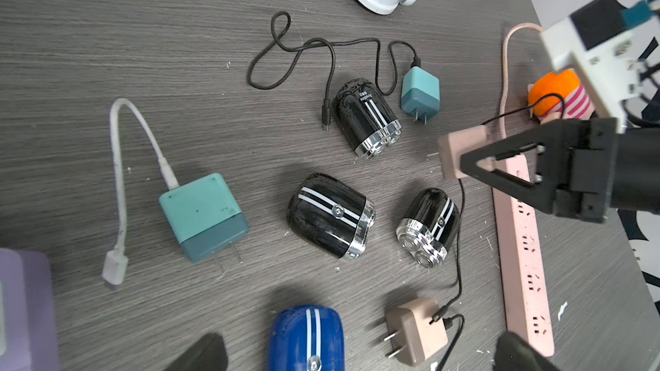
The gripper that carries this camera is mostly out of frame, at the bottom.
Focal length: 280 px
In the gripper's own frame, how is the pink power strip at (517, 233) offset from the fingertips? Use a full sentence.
The TCP reaches the pink power strip at (517, 233) after a tool-frame translation of 19.4 cm to the right, 10.8 cm down and 21.7 cm forward.
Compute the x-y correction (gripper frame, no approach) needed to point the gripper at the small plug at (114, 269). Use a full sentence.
The alignment correction needed for the small plug at (114, 269) in the gripper frame is 14.0 cm to the left and 2.6 cm down.
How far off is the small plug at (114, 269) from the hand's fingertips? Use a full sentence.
Distance from the claw tips to the small plug at (114, 269) is estimated at 15.7 cm.
